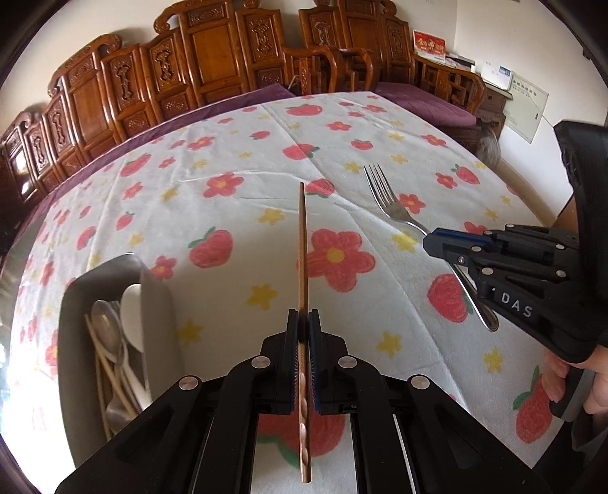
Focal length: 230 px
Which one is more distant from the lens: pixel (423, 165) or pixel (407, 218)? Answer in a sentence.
Pixel (423, 165) is further away.

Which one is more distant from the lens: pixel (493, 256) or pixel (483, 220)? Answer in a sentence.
Pixel (483, 220) is further away.

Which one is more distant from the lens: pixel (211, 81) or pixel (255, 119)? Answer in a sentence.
Pixel (211, 81) is further away.

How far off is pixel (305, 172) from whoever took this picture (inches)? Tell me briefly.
Approximately 11.6 in.

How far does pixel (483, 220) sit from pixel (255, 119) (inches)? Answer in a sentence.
It's about 17.9 in.

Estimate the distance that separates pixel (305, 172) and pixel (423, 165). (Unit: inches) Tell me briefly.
7.2 in

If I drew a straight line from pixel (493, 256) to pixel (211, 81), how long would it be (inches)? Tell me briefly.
Looks like 48.8 in.

